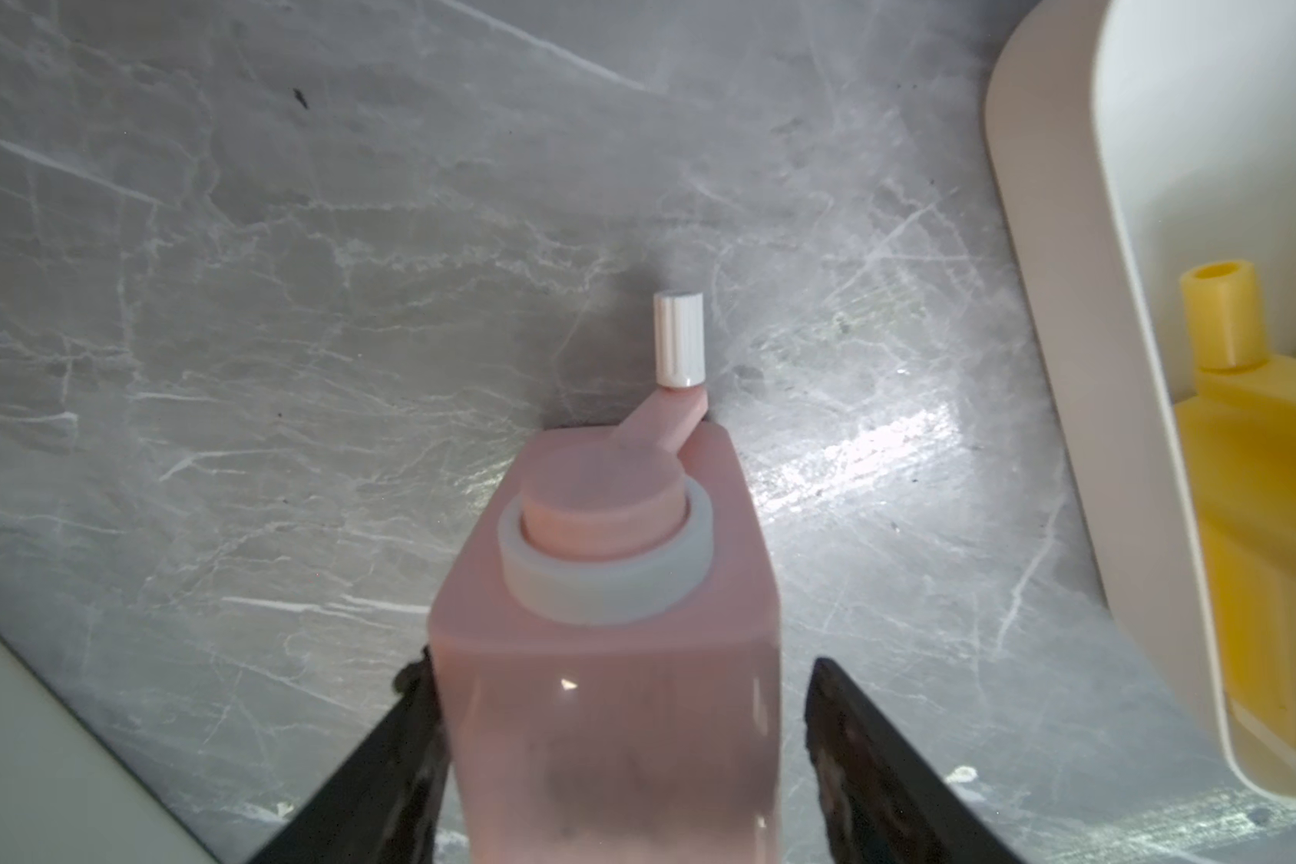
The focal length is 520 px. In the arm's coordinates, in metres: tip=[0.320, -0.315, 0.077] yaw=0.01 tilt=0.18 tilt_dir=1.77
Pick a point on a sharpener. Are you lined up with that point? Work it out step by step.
Sharpener: pixel (609, 622)
Spot straight below the gripper: (638, 687)
Error right in the picture ≈ -0.004 m
Error up in the picture ≈ 0.027 m
Picture right, in the arm's axes = (cos(yaw), sin(yaw)) = (cos(0.01), sin(0.01)) = (1.000, 0.010)
Picture up, in the arm's axes = (-sin(yaw), cos(yaw)) = (-0.010, 1.000)
Move = error right * picture right + error up * picture up = -0.004 * (1.000, 0.010) + 0.027 * (-0.010, 1.000) = (-0.004, 0.027) m
Target = tip + move = (0.320, -0.315) + (-0.004, 0.027) = (0.316, -0.288) m
Distance to move = sqrt((-0.004)^2 + 0.027^2) = 0.027 m
Lined up (within 0.02 m)? 0.027 >= 0.02, so no
